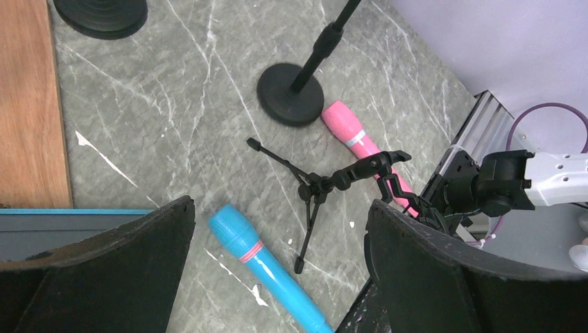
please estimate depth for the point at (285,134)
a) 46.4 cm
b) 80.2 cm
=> a
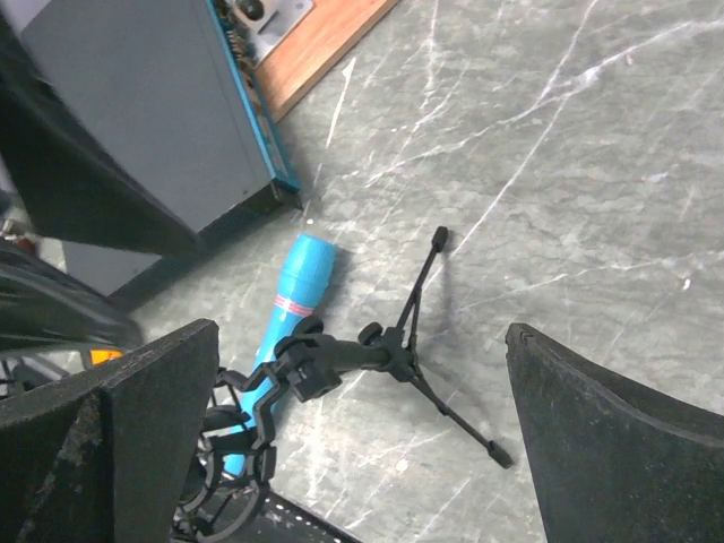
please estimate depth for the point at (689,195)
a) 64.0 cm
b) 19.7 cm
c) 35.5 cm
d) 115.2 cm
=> c
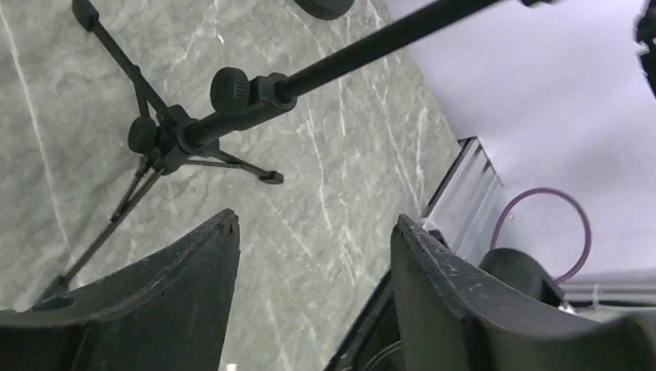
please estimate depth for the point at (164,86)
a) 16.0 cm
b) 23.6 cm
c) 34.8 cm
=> c
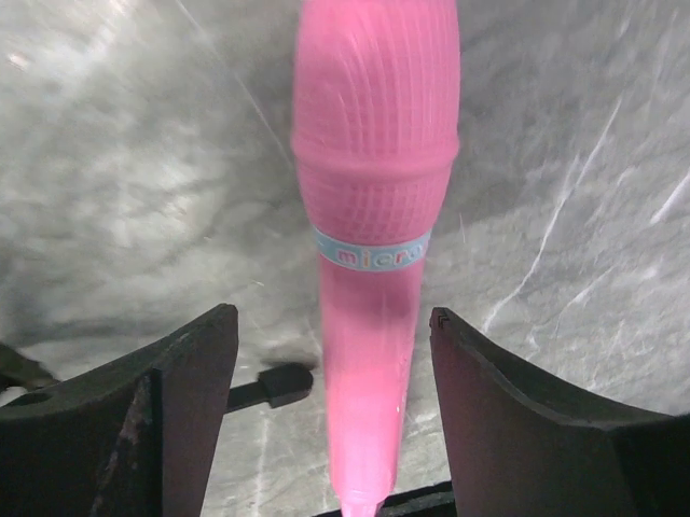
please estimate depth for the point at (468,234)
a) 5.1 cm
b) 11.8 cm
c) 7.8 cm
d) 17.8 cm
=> d
